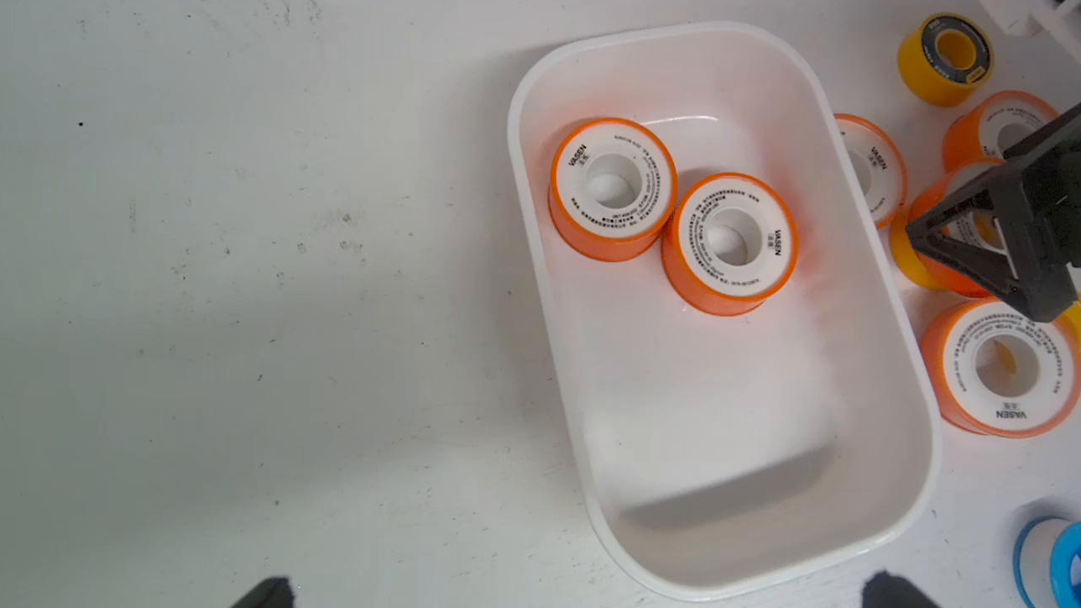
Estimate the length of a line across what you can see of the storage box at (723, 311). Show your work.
Physical size ≈ 24.6 cm
Edge pixels: (652, 29), (792, 578)
Size in pixels = √((792 − 652)² + (578 − 29)²) = 567 px
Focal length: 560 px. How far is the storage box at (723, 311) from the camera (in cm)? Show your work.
Depth = focal length × physical size ÷ size in pixels = 560 × 24.6 ÷ 567 = 24.3 cm
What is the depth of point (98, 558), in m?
0.257
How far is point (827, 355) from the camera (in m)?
0.312
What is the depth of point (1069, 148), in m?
0.233
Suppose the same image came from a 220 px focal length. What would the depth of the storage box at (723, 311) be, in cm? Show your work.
Depth = focal length × physical size ÷ size in pixels = 220 × 24.6 ÷ 567 = 9.5 cm
